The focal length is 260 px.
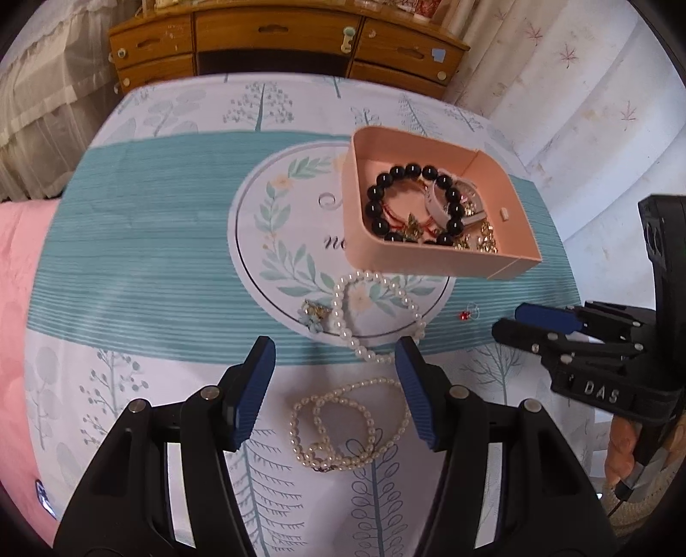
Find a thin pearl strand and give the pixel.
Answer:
[350, 426]

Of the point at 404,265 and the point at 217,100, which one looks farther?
the point at 217,100

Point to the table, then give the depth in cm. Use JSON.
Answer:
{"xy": [142, 239], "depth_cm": 17.6}

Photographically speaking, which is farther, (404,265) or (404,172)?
(404,172)

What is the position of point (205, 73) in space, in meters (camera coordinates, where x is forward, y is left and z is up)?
(0.605, 0.431, 0.644)

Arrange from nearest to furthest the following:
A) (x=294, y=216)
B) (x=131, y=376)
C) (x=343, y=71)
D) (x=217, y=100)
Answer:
(x=131, y=376), (x=294, y=216), (x=217, y=100), (x=343, y=71)

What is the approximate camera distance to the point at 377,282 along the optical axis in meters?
0.202

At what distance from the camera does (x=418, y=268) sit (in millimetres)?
199

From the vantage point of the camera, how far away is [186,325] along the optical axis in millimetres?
160

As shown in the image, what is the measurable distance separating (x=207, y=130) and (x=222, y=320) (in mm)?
211

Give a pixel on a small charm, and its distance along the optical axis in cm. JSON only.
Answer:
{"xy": [315, 317], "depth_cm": 17.3}

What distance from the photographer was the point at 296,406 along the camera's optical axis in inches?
6.05

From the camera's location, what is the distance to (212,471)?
44mm

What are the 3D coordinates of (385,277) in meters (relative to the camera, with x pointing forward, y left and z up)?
(0.201, -0.038, -0.007)

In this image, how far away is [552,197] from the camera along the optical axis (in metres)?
0.409

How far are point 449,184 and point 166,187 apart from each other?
0.851 ft

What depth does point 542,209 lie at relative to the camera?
308mm

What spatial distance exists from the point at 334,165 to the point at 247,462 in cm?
26.1

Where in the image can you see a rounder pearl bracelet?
[377,315]

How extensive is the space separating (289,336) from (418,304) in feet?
0.337

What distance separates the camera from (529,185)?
0.326m
